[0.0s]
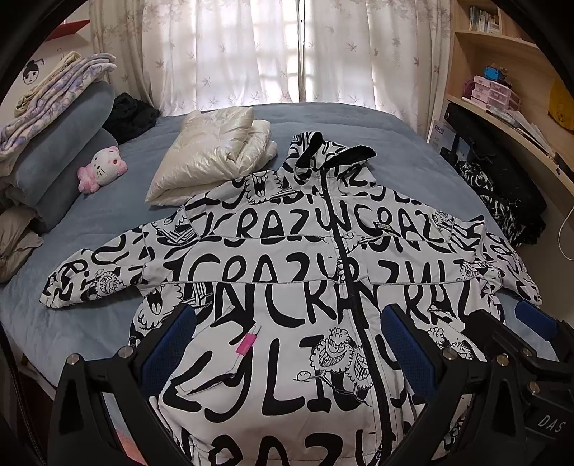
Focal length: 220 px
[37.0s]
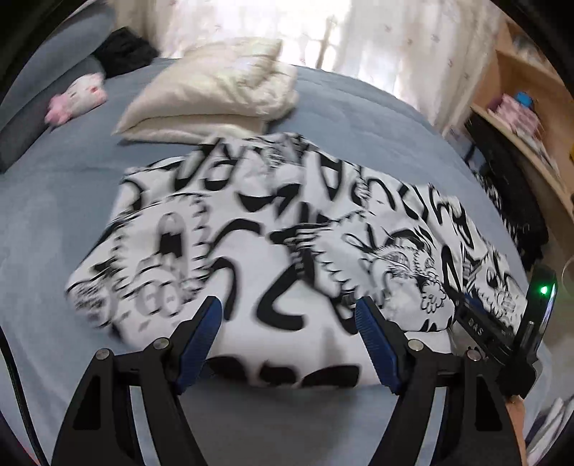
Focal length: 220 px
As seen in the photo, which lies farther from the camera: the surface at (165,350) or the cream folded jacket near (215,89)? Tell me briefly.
The cream folded jacket near (215,89) is further away.
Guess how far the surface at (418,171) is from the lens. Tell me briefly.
I'd say 15.2in.
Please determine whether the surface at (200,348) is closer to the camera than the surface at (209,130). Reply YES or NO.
YES
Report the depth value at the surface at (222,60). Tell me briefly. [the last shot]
Looks like 9.7in.
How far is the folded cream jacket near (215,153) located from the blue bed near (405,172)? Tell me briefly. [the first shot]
~21.7in
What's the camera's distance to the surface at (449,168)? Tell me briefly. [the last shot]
Around 18.3in.
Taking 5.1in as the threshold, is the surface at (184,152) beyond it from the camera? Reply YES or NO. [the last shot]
YES
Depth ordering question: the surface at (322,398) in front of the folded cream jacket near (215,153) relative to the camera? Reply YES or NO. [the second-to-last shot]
YES
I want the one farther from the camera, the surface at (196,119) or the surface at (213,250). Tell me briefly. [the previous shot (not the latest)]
The surface at (196,119) is further away.
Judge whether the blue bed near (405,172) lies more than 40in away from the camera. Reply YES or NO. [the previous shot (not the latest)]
NO
